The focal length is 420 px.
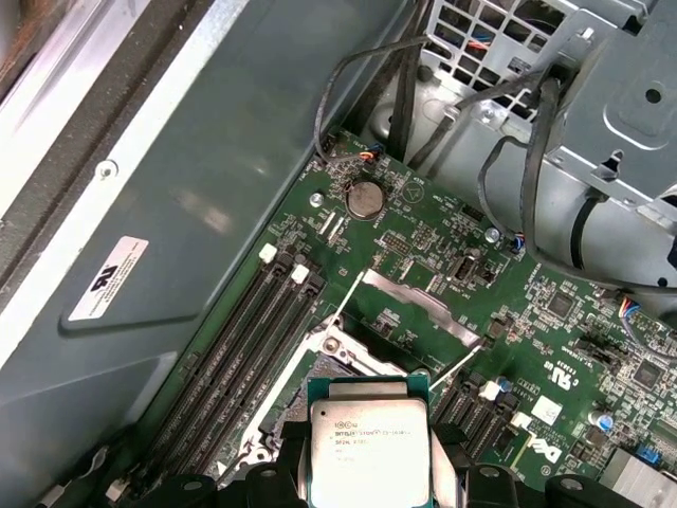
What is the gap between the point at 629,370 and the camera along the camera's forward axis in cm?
22.5

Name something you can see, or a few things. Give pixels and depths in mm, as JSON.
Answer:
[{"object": "cpu cover", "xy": [420, 303], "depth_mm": 233}, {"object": "white label", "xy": [111, 277], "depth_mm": 131}]

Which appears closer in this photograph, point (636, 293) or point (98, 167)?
point (98, 167)

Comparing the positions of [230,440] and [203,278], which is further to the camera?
[230,440]

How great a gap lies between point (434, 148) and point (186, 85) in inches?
7.44

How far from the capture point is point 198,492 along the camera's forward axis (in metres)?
0.10

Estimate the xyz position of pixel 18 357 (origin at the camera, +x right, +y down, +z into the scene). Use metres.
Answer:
(-0.086, 0.026, 0.111)

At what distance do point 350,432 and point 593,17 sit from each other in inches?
7.04

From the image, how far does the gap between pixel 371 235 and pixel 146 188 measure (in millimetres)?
139

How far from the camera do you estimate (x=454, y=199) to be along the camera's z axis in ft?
0.78

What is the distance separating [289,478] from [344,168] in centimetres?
17.4

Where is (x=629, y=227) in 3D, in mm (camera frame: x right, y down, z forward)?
(172, -19, 245)

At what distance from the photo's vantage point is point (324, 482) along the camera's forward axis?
0.14 m

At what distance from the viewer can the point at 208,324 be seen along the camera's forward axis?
0.777 feet

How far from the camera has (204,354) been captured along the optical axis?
23.5cm

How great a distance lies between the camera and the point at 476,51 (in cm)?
21.7

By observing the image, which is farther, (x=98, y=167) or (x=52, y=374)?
(x=52, y=374)

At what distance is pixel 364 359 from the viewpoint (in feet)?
0.73
